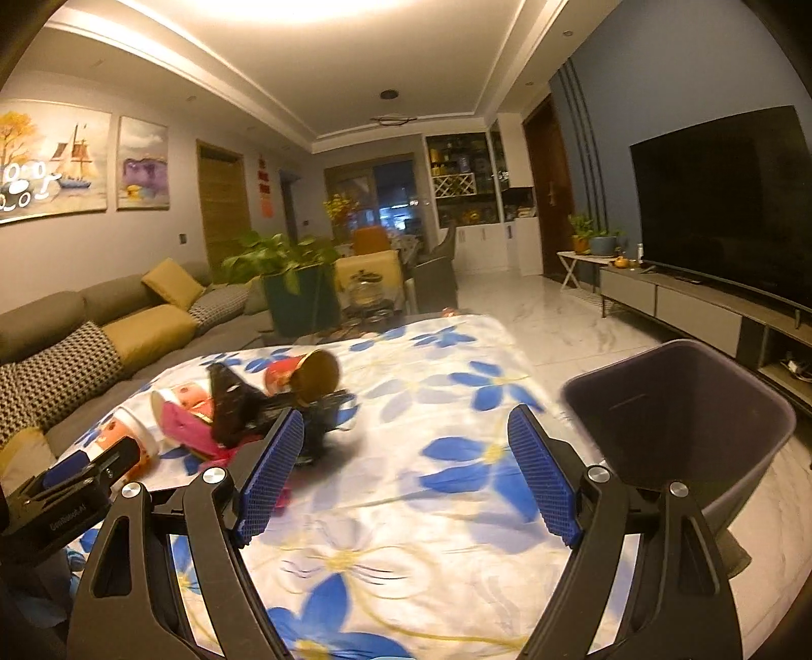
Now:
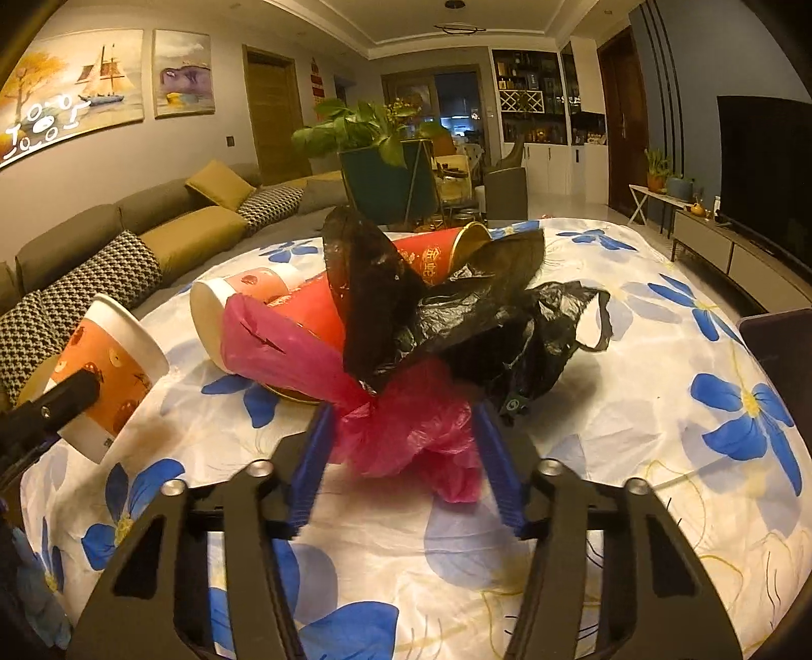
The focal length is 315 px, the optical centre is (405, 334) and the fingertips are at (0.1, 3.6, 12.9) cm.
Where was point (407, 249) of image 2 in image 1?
[276, 371]
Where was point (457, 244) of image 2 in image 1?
[299, 368]
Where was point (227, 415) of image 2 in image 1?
[173, 470]
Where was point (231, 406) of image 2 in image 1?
[176, 465]
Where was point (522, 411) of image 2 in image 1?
[315, 464]
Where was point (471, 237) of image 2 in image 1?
[310, 361]
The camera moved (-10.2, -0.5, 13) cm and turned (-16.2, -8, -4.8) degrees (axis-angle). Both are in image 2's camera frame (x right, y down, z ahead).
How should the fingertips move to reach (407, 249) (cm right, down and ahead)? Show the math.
In image 1: (276, 371)
Lens distortion: too large to triangulate
Depth ≈ 23.2 cm
Right of the camera = (x - centre x) · depth / focal length = (407 - 405) · 23.2 / 315 = 0.1 cm
Down from the camera = (y - centre y) · depth / focal length = (249 - 334) · 23.2 / 315 = -6.3 cm
From the fingertips = (right, down, depth) - fingertips = (0.1, -6.3, 23.2) - (0.1, 3.6, 12.9) = (0.0, -9.9, 10.3) cm
Between the fingers? no
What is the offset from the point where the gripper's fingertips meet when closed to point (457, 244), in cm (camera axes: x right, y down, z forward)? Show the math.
In image 1: (299, 368)
Lens distortion: too large to triangulate
Depth ≈ 20.7 cm
Right of the camera ≈ 3.5 cm
Down from the camera ≈ -6.1 cm
From the fingertips = (right, down, depth) - fingertips = (3.5, -6.1, 20.7) - (0.1, 3.6, 12.9) = (3.4, -9.7, 7.8) cm
Between the fingers? no
